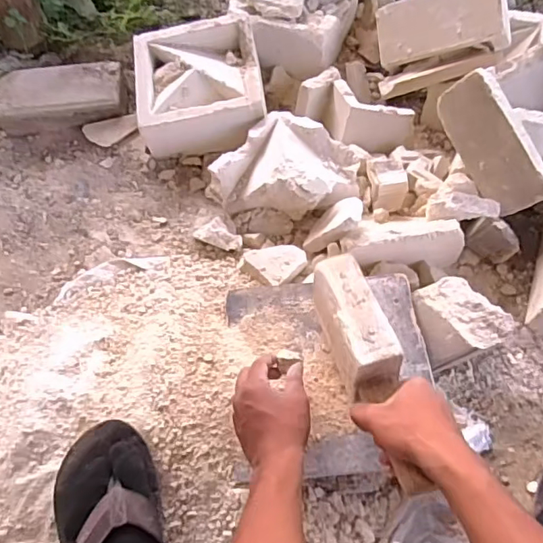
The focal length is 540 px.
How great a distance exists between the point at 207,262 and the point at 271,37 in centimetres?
43.0

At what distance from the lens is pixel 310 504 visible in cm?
61.7

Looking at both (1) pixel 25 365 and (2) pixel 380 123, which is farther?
(2) pixel 380 123

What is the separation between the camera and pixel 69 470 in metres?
0.578

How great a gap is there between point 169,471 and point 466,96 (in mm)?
619

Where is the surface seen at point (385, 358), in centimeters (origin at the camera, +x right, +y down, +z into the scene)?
(11.3, 8.6, 53.4)

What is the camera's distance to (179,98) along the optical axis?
0.861 metres

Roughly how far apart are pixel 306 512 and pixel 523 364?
364 millimetres

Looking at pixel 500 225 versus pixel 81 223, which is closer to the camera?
pixel 500 225

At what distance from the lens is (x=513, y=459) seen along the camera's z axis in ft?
2.214

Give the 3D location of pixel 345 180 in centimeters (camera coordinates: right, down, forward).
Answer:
(11.2, -13.8, 81.4)

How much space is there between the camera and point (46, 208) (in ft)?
2.870

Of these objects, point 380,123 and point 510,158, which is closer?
point 510,158

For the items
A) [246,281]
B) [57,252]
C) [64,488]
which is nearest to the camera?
[64,488]

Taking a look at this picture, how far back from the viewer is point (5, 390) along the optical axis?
65.7 cm

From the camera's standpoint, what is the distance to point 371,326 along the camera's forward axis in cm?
55.2

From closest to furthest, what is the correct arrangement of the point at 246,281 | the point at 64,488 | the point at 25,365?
the point at 64,488, the point at 25,365, the point at 246,281

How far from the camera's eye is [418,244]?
749 millimetres

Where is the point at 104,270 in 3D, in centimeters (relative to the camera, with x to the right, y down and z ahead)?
(-24.3, -0.2, 78.2)

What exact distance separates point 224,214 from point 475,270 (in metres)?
0.393

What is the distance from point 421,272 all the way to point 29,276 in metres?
0.589

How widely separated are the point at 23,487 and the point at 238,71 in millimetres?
672

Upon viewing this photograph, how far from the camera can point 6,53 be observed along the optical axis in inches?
42.00
